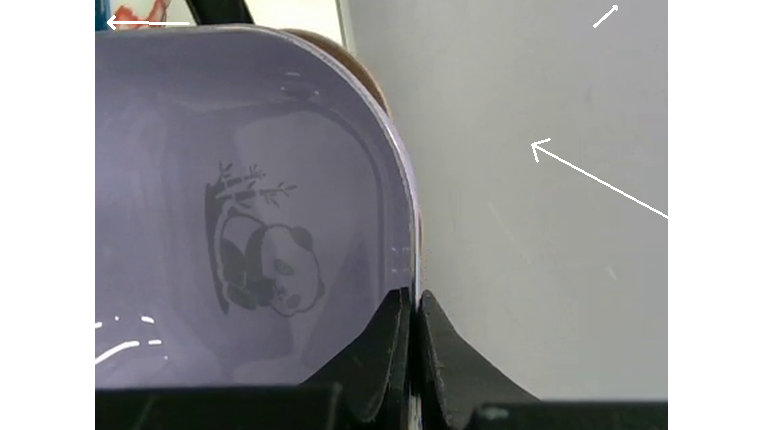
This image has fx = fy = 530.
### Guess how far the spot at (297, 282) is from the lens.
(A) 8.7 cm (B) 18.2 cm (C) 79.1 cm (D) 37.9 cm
(B)

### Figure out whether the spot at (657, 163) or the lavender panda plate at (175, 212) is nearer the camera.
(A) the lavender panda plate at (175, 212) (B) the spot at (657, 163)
(A)

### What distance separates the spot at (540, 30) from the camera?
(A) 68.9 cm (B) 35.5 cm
(B)

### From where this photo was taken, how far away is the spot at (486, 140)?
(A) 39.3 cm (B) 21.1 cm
(A)

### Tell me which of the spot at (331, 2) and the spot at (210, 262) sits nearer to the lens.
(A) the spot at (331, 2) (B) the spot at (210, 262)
(B)

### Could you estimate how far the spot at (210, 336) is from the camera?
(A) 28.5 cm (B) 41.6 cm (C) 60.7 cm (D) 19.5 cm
(D)

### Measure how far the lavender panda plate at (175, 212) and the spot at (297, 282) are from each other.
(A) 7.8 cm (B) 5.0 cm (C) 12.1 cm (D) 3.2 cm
(B)

